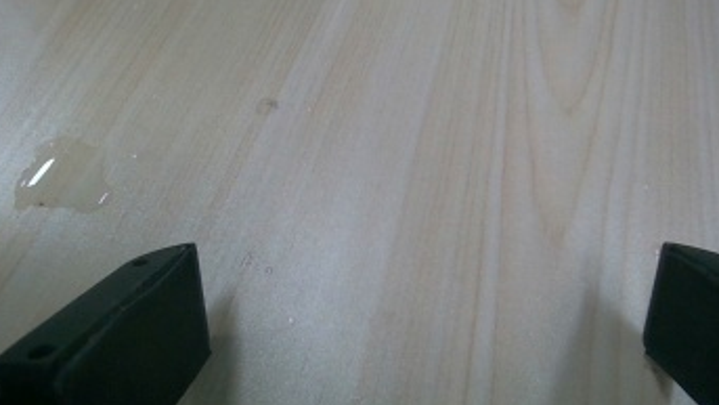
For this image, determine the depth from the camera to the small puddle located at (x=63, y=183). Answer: ~11.3 cm
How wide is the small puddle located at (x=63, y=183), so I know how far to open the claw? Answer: ~2.1 cm
